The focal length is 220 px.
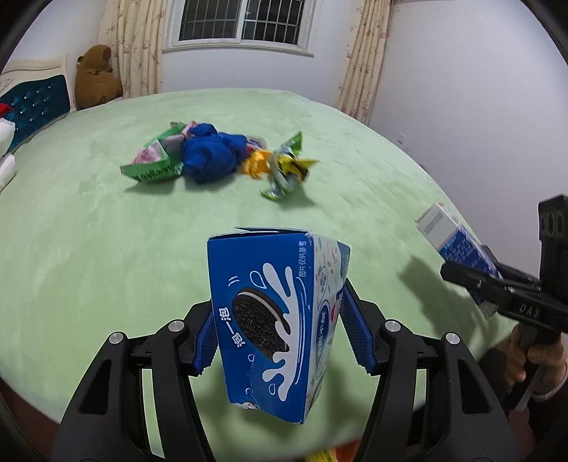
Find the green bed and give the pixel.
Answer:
(89, 249)

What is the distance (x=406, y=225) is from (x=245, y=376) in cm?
28.6

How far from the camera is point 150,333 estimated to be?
132 millimetres

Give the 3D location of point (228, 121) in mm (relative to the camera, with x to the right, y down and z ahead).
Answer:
(-169, -320, 566)

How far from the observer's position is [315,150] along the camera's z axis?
451 mm

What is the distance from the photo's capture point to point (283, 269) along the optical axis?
0.07m

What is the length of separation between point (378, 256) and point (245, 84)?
2182 mm

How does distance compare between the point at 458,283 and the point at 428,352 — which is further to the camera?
the point at 458,283

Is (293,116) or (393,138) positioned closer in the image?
(293,116)

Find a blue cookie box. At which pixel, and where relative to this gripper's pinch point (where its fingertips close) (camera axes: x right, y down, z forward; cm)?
(273, 320), offset (-0.4, -0.6, -6.3)

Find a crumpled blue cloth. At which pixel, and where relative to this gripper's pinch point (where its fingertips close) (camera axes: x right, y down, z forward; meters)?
[213, 153], offset (-0.094, -0.136, 0.131)

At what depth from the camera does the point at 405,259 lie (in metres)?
0.23

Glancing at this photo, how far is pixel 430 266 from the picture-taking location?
224 mm

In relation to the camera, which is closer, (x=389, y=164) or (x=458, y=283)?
(x=458, y=283)

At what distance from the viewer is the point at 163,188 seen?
27.8 centimetres

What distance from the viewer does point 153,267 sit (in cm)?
17.7

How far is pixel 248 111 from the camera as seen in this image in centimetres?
68.4

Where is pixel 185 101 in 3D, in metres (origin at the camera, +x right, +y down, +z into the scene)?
(-0.476, -0.617, 0.825)

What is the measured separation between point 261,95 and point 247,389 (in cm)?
127.7

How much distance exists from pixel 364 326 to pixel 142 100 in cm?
150.4
